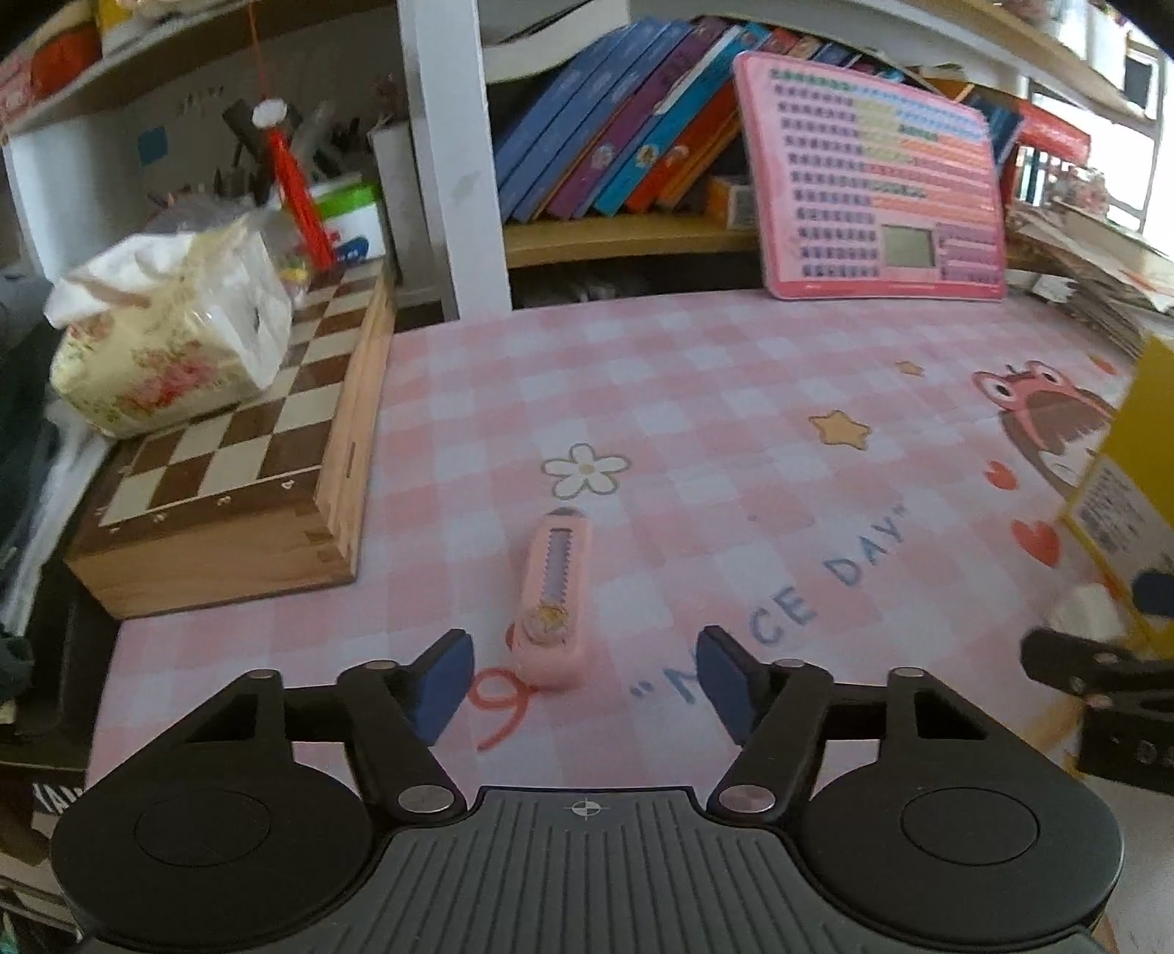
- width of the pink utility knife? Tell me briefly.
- Around 2.1 centimetres across.
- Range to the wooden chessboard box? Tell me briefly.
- Somewhere near 18.0 centimetres.
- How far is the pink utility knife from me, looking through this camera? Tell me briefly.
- About 17.8 centimetres from the camera.
